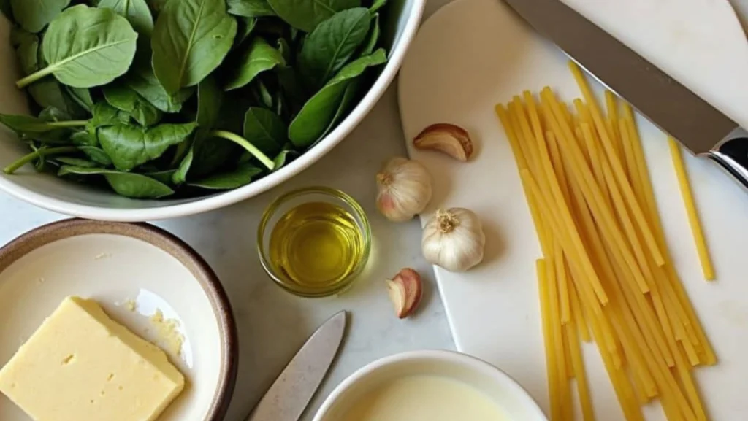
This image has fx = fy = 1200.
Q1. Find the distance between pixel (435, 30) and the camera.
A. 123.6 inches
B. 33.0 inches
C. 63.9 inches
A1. B

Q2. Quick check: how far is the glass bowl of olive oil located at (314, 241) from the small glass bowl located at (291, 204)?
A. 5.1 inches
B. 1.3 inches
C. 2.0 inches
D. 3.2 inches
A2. B

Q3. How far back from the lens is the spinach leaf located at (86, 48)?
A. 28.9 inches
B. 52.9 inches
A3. A

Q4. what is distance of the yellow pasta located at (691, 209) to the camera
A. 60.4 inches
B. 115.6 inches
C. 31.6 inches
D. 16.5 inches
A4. C

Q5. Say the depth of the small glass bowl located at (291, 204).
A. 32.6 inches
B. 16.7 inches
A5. A

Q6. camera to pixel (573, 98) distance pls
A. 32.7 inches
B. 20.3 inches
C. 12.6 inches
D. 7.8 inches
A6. A

